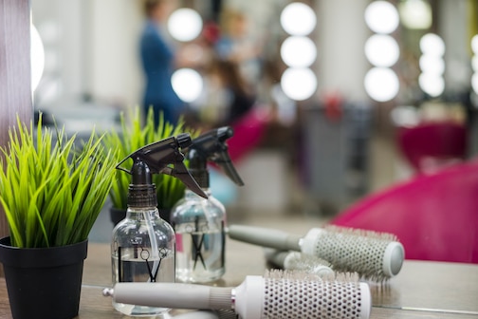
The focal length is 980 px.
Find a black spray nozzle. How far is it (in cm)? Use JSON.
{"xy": [162, 161], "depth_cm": 91.8}
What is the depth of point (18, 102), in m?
1.073
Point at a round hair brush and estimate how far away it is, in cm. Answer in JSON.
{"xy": [267, 300], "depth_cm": 84.4}
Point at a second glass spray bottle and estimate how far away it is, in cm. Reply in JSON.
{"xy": [145, 221], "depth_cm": 93.3}
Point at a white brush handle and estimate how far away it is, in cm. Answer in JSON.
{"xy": [195, 296], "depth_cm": 85.6}
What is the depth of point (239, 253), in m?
1.205
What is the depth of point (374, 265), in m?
1.028
